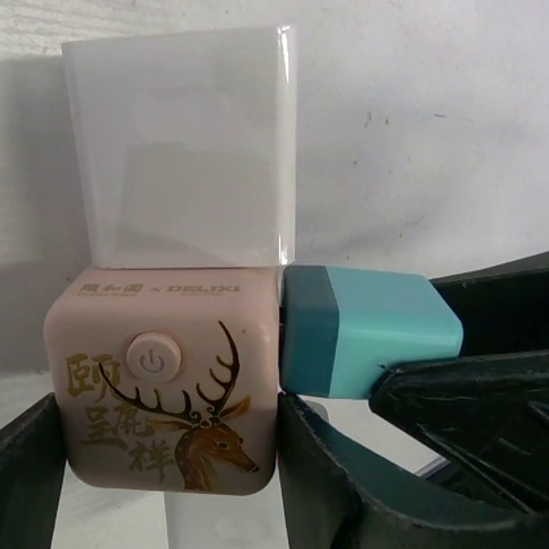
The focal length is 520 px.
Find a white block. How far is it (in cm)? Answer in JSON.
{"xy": [183, 117], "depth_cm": 12.4}
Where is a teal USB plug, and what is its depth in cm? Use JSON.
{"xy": [356, 323], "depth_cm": 12.7}
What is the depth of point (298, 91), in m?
0.207
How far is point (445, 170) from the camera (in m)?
0.293
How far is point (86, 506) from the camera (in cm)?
21.2
